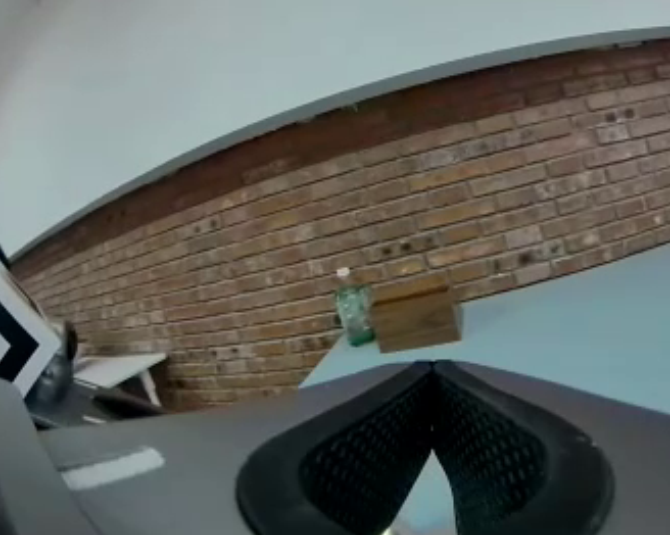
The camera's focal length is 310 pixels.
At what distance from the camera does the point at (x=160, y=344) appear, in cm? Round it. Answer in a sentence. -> The distance from the camera to the point at (x=160, y=344) is 135 centimeters.
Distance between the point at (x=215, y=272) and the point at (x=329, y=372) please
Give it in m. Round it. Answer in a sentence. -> Between the point at (x=215, y=272) and the point at (x=329, y=372), the distance is 0.64 meters.
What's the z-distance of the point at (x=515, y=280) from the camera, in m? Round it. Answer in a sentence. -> The distance between the lens and the point at (x=515, y=280) is 0.78 meters.
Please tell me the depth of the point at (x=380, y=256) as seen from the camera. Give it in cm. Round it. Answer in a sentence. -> The depth of the point at (x=380, y=256) is 92 centimeters.
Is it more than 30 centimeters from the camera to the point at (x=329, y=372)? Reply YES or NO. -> YES.
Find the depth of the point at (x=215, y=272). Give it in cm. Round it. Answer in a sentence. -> The point at (x=215, y=272) has a depth from the camera of 115 centimeters.
